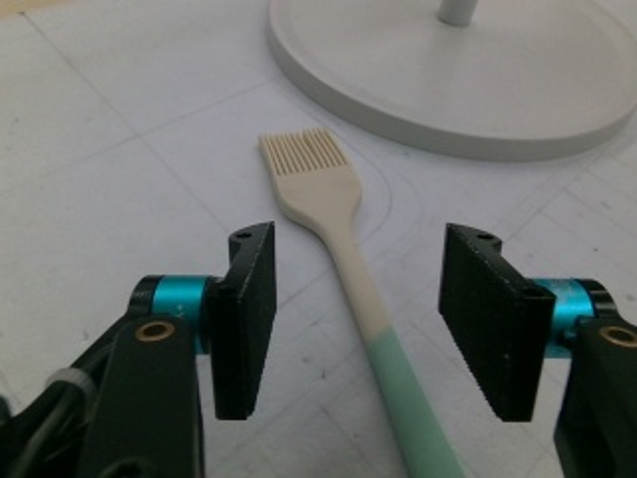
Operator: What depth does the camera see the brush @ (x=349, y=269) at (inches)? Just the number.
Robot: 5.7
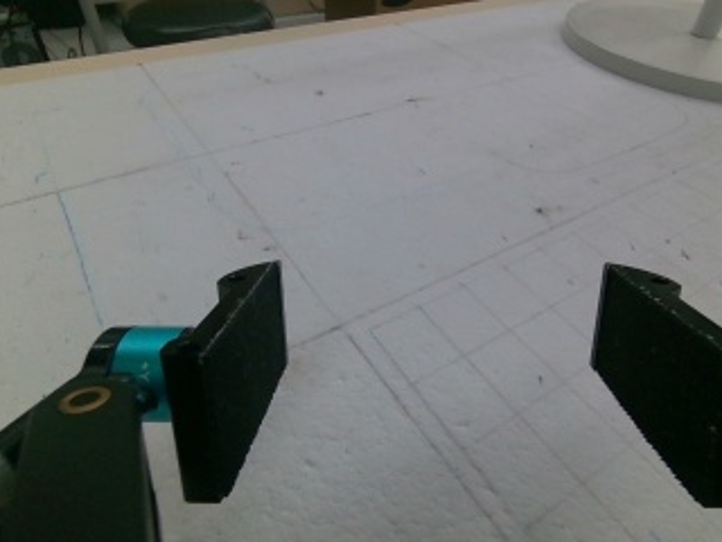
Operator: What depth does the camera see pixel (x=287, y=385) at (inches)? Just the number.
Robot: 5.7
